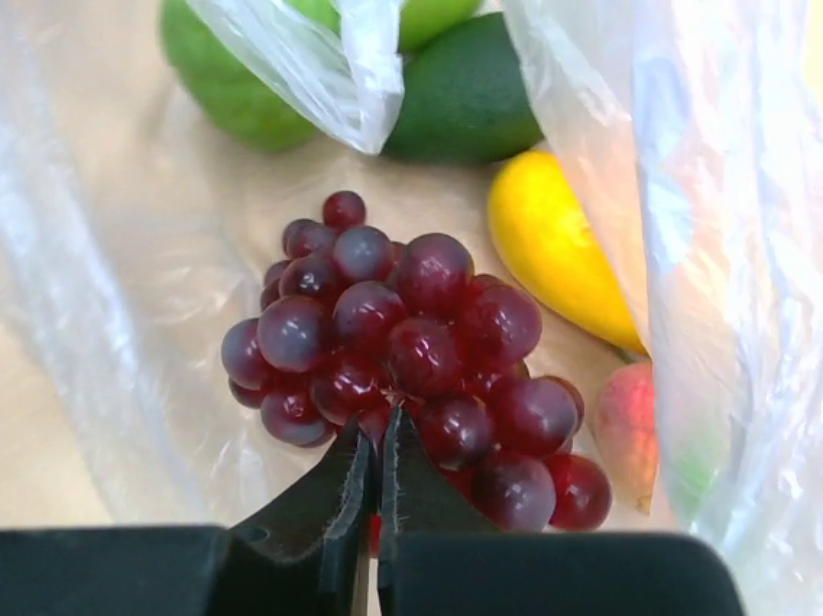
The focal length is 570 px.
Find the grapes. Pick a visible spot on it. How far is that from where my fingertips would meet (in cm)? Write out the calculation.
Where the fingertips would meet: at (381, 425), depth ≈ 14.9 cm
Grapes: at (402, 340), depth ≈ 14.7 cm
Forward = object depth - fingertip depth = 14.7 - 14.9 = -0.2 cm
Right of the fingertips ≈ 0.5 cm
Down from the fingertips ≈ -2.2 cm
Distance = sqrt(forward^2 + right^2 + down^2) = sqrt((-0.2)^2 + 0.5^2 + (-2.2)^2) = 2.3 cm
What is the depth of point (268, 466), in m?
0.24
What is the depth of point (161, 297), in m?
0.25
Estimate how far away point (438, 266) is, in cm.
15.7
